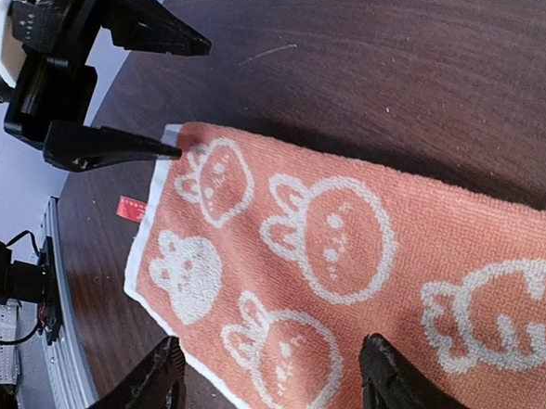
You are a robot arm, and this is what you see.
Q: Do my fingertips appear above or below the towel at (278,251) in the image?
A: Below.
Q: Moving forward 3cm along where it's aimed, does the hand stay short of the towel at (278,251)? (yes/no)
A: Yes.
